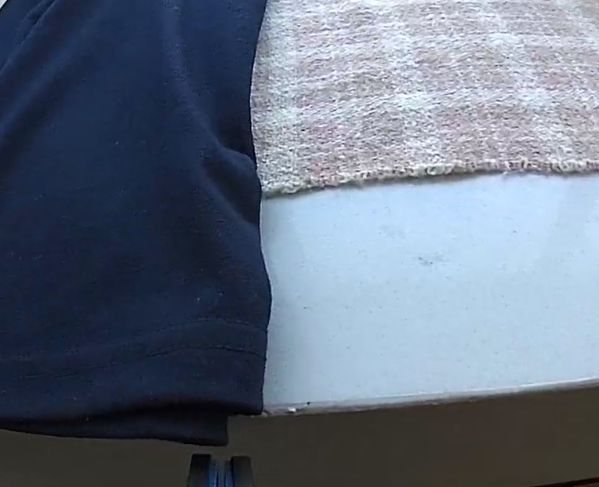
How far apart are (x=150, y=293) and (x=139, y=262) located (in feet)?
0.037

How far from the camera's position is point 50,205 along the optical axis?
5.81 inches

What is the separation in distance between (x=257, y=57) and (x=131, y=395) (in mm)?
142

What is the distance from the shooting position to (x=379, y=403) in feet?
0.344

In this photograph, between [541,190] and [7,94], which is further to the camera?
[7,94]

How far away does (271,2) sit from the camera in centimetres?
21.5

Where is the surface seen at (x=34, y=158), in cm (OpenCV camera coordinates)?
(-9.8, -3.7, 16.3)

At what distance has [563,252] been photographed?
11.8 centimetres

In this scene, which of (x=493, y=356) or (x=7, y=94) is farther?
(x=7, y=94)

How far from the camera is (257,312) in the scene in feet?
0.373

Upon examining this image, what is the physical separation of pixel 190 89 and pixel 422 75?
82 millimetres

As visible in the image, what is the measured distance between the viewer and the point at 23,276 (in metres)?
0.136

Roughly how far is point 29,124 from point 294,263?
12.9 cm

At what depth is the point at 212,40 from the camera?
182 mm

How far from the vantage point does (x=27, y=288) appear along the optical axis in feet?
0.438

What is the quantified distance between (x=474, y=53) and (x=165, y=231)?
0.134 meters

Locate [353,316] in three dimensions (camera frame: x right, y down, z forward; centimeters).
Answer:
(1.4, 1.8, 11.8)

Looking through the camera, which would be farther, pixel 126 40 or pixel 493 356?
pixel 126 40

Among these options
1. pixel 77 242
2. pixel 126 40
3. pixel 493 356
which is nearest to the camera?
pixel 493 356

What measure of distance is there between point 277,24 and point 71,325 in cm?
15.4

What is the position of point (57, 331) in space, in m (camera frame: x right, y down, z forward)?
(-0.069, 0.023, 0.124)

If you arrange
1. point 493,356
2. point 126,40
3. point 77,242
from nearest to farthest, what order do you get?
1. point 493,356
2. point 77,242
3. point 126,40

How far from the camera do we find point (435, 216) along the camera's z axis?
0.429ft
